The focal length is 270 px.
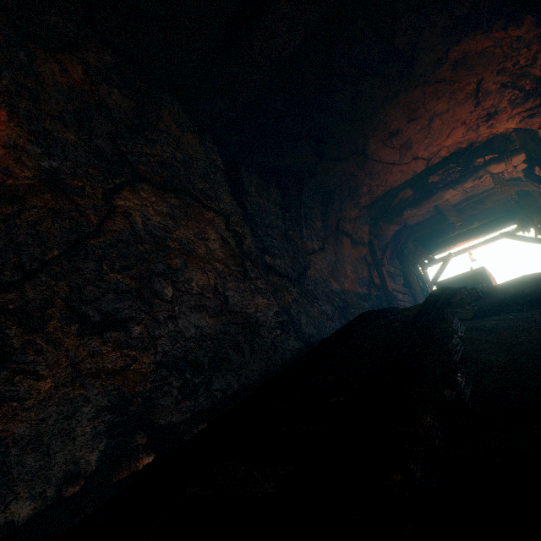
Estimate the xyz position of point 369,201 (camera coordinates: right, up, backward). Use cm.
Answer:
(283, 196, -770)

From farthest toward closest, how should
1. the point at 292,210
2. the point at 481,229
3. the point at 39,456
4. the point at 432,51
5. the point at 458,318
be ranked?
1. the point at 481,229
2. the point at 292,210
3. the point at 432,51
4. the point at 39,456
5. the point at 458,318

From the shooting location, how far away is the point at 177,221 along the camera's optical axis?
413 cm

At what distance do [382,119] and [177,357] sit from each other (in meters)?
5.89

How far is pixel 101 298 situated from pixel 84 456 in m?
1.60

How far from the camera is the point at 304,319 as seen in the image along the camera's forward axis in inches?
195

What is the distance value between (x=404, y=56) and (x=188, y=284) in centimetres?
517

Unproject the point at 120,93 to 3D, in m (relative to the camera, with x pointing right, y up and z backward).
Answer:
(-2.16, 2.54, -3.89)

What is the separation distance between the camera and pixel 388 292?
26.1ft

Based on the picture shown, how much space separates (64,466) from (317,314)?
4.65m

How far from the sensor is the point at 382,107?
536 centimetres

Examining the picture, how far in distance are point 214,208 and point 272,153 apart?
86.6 inches

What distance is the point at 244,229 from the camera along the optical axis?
502 cm

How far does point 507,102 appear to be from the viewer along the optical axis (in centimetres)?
526

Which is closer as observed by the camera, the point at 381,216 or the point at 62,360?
the point at 62,360

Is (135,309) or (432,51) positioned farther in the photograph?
(432,51)

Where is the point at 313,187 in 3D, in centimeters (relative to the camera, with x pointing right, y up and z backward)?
(113, 221, -717)

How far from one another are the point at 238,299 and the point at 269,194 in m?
3.06

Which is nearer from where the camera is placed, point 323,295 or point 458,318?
point 458,318

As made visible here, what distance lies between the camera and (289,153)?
238 inches

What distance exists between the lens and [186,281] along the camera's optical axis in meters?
3.97

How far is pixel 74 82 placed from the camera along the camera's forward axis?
3.36 meters

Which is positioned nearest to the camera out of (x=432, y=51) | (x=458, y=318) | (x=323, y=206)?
(x=458, y=318)
